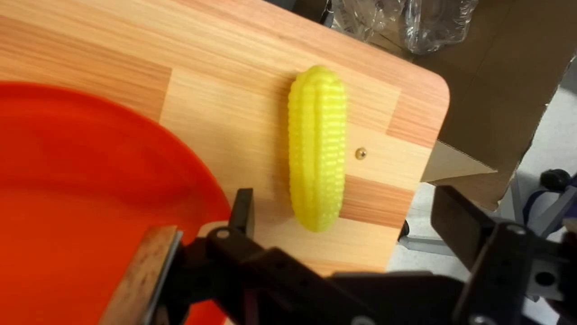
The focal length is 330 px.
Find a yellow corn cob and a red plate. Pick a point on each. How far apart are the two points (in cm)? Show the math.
Yellow corn cob: at (317, 97), depth ≈ 16.7 cm
Red plate: at (103, 178), depth ≈ 16.4 cm
Offset across the image ≈ 11.4 cm
Depth offset = 16.7 − 16.4 = 0.3 cm
Straight-line distance = √(offset across the image² + depth offset²) = √(11.4² + 0.3²) = 11.4 cm
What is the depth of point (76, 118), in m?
0.150
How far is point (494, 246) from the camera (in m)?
0.105
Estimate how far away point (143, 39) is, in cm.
15.8
